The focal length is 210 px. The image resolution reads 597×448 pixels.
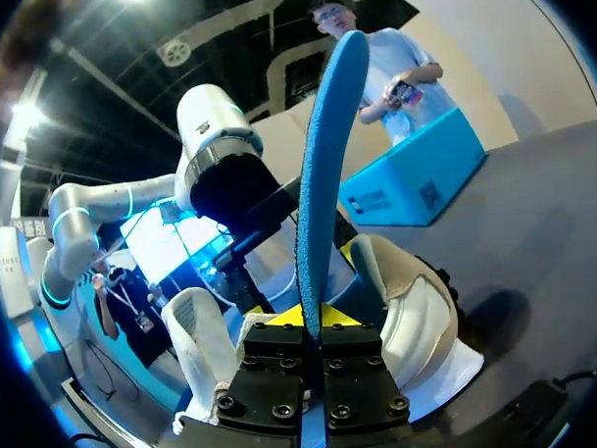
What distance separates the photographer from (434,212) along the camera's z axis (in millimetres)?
308

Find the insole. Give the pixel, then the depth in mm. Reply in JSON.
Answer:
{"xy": [325, 154], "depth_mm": 79}

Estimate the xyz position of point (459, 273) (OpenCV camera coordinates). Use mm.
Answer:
(172, 54, 168)

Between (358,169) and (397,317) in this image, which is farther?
(358,169)

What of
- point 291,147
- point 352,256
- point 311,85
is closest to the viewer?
point 352,256

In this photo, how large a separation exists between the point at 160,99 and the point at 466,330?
187.77 inches

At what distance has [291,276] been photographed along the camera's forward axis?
66.5 centimetres

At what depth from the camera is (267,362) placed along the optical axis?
0.216 feet

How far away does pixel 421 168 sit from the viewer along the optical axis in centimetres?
30.6

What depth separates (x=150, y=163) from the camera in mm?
3859

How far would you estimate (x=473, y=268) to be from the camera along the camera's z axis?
155mm

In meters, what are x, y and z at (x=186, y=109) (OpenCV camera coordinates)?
(-0.170, -0.171, 0.241)

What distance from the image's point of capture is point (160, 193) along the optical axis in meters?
0.552

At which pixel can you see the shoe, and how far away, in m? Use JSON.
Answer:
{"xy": [414, 306], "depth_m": 0.086}

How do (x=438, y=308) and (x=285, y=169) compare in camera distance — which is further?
(x=285, y=169)

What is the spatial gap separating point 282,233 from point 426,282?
5.960 feet

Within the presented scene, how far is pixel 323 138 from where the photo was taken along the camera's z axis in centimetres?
7.7

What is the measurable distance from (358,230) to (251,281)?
0.474 metres

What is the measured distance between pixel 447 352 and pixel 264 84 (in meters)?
5.263
